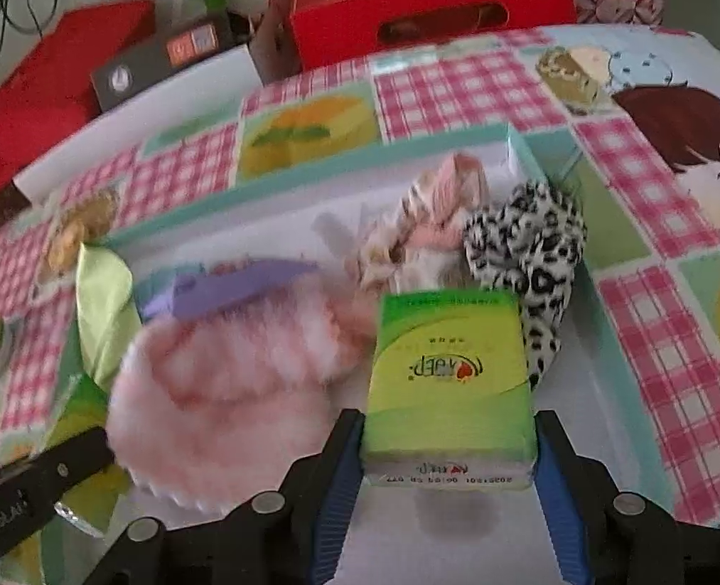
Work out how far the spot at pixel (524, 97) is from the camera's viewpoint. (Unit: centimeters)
That's 28.2 centimeters.

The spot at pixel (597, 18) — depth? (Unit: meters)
Approximately 0.458 meters.

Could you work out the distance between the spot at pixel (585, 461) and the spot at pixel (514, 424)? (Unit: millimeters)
About 21 millimeters.

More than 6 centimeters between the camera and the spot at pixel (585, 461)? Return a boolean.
true

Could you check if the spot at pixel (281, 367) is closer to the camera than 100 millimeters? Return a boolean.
false

